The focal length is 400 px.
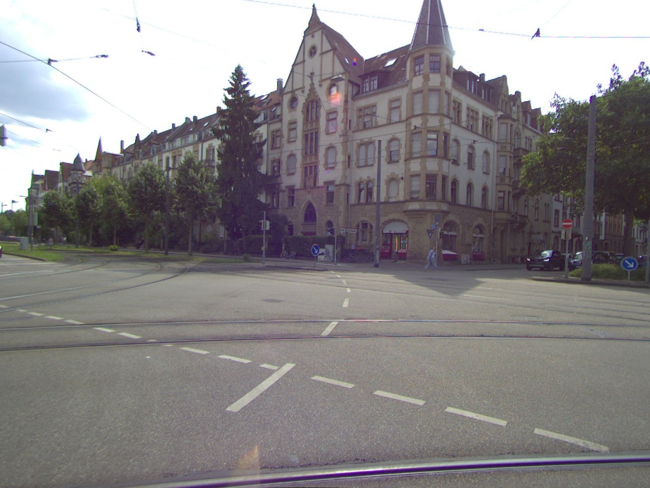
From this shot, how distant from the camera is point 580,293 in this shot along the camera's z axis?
14.3 meters

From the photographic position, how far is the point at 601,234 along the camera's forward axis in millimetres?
76388

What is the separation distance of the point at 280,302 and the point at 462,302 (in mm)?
4721

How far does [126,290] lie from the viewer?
10654 mm

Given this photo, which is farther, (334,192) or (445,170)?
(334,192)

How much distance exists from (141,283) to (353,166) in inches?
1200

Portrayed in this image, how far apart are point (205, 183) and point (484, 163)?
2848cm

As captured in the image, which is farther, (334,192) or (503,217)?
(503,217)

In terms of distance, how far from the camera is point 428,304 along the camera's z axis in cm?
980

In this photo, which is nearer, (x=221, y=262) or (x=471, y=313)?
(x=471, y=313)

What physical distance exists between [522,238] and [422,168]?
2235cm

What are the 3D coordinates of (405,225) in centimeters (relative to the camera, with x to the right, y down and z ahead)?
(727, -163, 3672)

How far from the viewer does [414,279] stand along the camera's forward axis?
17.4 meters

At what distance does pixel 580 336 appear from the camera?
274 inches

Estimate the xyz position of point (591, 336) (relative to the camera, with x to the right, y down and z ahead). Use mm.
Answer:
(4545, 1515, 7042)

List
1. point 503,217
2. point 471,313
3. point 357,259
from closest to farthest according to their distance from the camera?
point 471,313, point 357,259, point 503,217

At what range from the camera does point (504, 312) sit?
9.37 meters

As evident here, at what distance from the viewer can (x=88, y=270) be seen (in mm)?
16176

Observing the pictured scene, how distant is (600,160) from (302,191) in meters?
26.8

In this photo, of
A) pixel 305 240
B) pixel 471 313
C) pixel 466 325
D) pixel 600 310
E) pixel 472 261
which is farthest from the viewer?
pixel 472 261

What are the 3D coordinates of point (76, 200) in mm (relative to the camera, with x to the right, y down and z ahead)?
(-30586, -5109, 47983)

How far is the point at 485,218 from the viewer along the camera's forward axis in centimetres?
4282

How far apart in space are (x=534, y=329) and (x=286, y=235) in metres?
31.9
